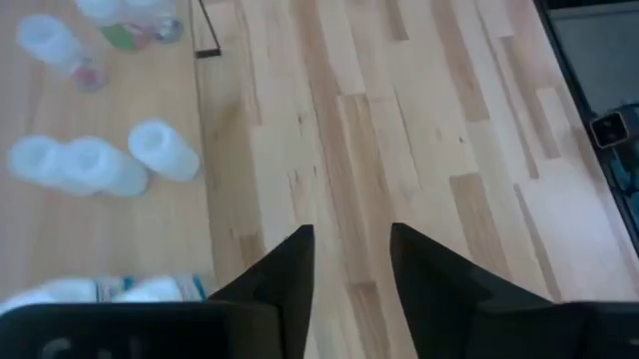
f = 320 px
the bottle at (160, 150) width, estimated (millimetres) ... 36
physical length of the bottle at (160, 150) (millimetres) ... 63
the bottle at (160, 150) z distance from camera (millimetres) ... 239
